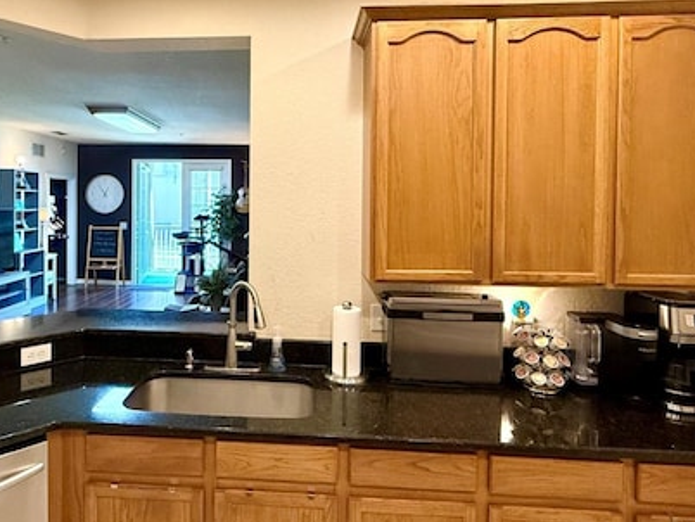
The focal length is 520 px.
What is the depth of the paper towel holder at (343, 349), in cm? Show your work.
Endpoints: (345, 301), (345, 385)
Real size: about 33.1 cm
Size in pixels = 385 - 301 = 84 px
Depth = focal length * real size / size in pixels = 520 * 33.1 / 84 = 204.9 cm
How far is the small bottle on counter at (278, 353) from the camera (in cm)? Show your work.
Endpoints: (277, 336), (277, 371)
Real size: about 15.0 cm
Size in pixels = 371 - 336 = 35 px
Depth = focal length * real size / size in pixels = 520 * 15.0 / 35 = 222.9 cm
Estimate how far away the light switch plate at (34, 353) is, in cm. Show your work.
Endpoints: (19, 358), (52, 351)
Real size: about 14.0 cm
Size in pixels = sqrt((52 - 19)^2 + (358 - 351)^2) = 34 px
Depth = focal length * real size / size in pixels = 520 * 14.0 / 34 = 214.1 cm
